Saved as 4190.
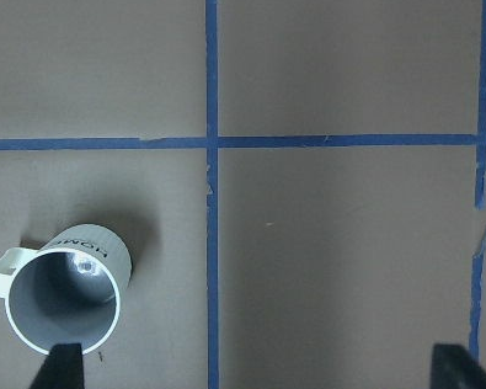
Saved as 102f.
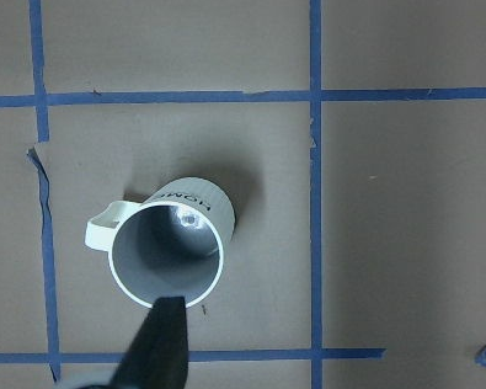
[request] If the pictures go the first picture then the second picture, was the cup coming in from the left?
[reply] yes
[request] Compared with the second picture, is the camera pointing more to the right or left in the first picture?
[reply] right
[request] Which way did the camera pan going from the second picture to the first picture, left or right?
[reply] right
